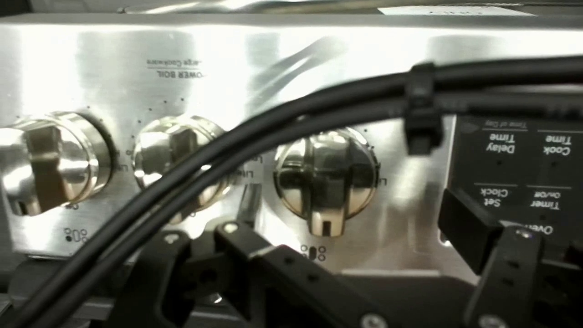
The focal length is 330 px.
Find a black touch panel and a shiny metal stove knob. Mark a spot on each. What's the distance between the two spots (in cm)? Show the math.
Black touch panel: pixel (505, 155), depth ≈ 16.2 cm
Shiny metal stove knob: pixel (328, 177), depth ≈ 14.3 cm
Gap in the image plane ≈ 8.8 cm
Depth gap = 16.2 - 14.3 = 1.9 cm
Total distance = √(gap in the image plane² + depth gap²) = √(8.8² + 1.9²) = 9.0 cm
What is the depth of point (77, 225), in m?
0.197
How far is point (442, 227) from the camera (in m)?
0.160
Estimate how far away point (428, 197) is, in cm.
17.2
